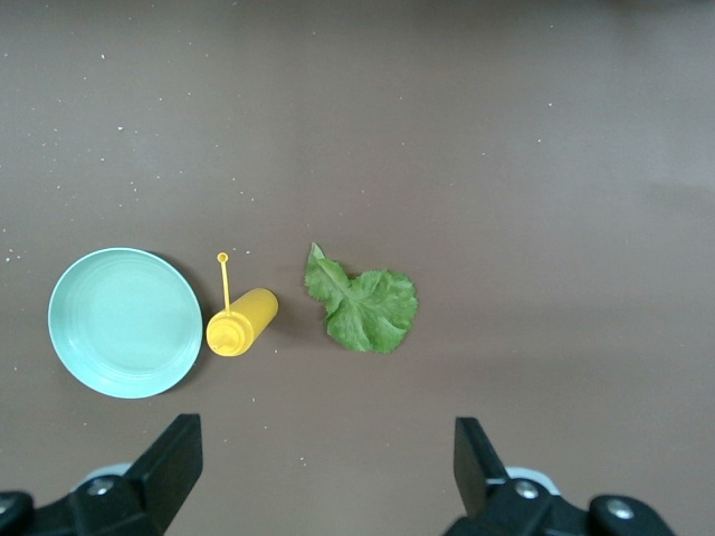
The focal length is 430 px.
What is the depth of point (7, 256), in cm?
56.4
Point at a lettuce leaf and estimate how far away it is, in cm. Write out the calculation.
Position in the image: (371, 306)
Endpoints: (308, 288), (411, 323)
Size in pixels = √((411 - 308)² + (323 - 288)²) = 109 px
Physical size ≈ 14.3 cm
Depth = focal length × physical size / size in pixels = 430 × 14.3 / 109 = 56.4 cm
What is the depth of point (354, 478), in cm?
60.2
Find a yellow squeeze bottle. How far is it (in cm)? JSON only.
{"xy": [237, 326], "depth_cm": 42.3}
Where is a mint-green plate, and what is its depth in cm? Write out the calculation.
Position in the image: (125, 313)
Endpoints: (69, 267), (180, 379)
Size in pixels = √((180 - 69)² + (379 - 267)²) = 158 px
Physical size ≈ 19.8 cm
Depth = focal length × physical size / size in pixels = 430 × 19.8 / 158 = 53.9 cm
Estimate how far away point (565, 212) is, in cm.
55.7
